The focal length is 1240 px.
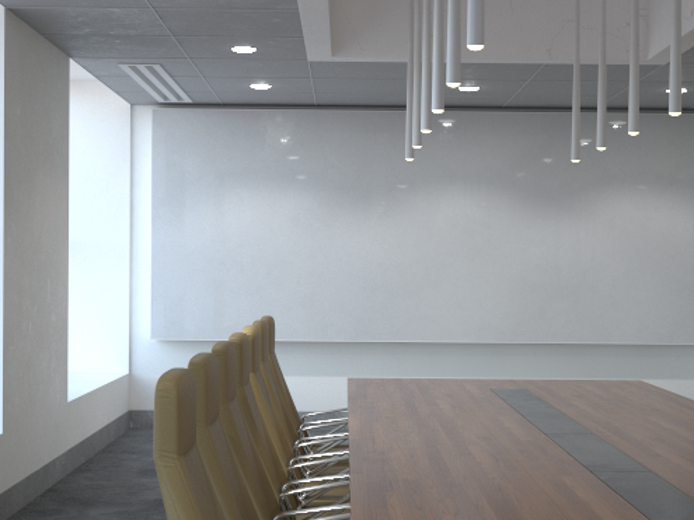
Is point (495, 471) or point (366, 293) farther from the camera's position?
point (366, 293)

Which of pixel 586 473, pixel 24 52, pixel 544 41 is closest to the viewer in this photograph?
pixel 586 473

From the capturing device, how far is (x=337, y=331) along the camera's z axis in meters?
13.3

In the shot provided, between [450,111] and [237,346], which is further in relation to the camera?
[450,111]

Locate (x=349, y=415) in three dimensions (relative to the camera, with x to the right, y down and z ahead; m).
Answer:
(0.02, 0.90, 7.19)

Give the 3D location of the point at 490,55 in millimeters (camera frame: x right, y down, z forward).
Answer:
(1180, -1686, 10288)

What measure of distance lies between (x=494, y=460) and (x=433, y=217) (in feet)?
25.8

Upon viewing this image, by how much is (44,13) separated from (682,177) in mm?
7350

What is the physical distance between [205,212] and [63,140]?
10.3ft

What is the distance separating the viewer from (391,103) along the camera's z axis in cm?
1313

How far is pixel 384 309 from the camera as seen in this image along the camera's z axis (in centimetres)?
1326

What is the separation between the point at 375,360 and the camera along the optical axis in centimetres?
1347

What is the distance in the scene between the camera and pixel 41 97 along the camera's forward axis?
9.51m

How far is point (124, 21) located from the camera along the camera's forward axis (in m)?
8.96

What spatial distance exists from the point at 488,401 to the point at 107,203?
21.7 feet

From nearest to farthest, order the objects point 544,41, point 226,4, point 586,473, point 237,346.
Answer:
1. point 586,473
2. point 237,346
3. point 226,4
4. point 544,41

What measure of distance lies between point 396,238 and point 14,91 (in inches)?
214

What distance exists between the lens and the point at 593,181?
13.3 metres

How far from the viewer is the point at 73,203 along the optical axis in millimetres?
13434

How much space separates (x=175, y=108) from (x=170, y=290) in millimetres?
1940

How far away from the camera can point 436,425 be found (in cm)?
676

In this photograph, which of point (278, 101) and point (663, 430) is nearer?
point (663, 430)

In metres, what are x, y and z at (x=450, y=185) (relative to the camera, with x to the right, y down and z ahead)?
(1.11, -0.79, 13.27)
